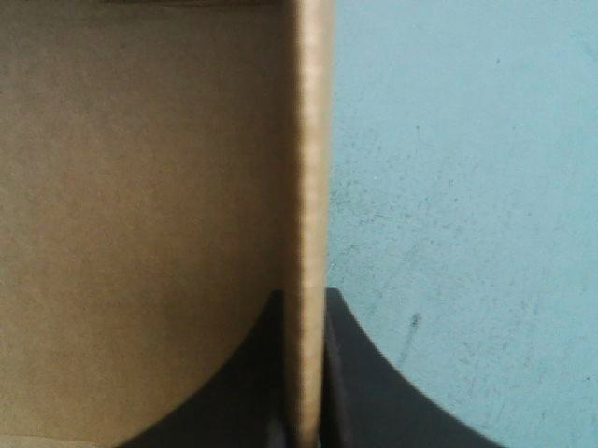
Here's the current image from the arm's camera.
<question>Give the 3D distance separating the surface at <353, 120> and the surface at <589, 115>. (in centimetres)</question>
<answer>18.7</answer>
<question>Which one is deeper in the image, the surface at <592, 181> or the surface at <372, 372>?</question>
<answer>surface at <592, 181></answer>
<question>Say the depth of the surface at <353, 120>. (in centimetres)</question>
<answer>35.4</answer>
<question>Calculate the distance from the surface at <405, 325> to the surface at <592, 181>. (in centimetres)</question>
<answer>18.5</answer>
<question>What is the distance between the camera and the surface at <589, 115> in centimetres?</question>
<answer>36.7</answer>
